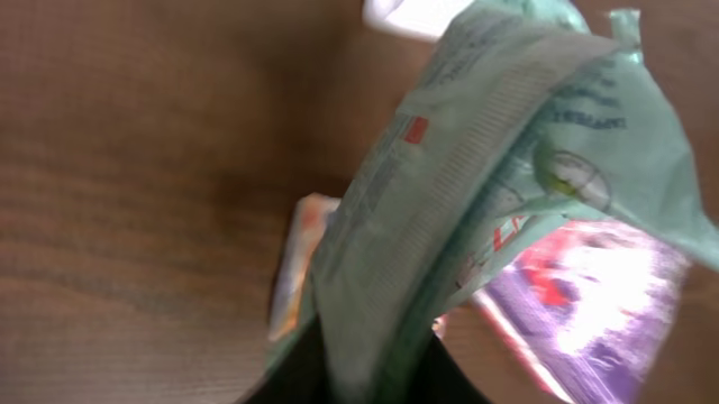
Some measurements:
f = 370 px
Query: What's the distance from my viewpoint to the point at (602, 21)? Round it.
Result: Approximately 0.34 meters
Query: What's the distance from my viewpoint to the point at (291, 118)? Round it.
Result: Approximately 0.21 meters
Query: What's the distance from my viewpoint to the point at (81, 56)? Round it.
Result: Approximately 0.18 meters
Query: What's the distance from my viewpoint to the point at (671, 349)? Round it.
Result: Approximately 0.29 meters
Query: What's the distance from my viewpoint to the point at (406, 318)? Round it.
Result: Approximately 0.07 meters
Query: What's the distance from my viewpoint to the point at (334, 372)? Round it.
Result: Approximately 0.07 meters
